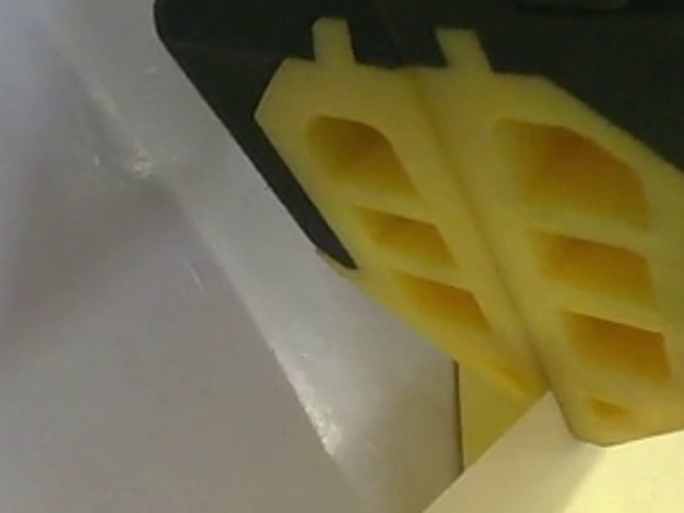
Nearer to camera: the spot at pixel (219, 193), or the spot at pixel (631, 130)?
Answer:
spot at pixel (631, 130)
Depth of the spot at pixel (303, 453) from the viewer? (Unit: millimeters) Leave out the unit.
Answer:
136
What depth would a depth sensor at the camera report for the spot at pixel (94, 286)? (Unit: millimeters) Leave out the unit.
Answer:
132
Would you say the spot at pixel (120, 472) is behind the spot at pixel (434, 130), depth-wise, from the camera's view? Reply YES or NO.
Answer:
YES.
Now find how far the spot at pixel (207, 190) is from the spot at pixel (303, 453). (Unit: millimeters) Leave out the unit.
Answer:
45
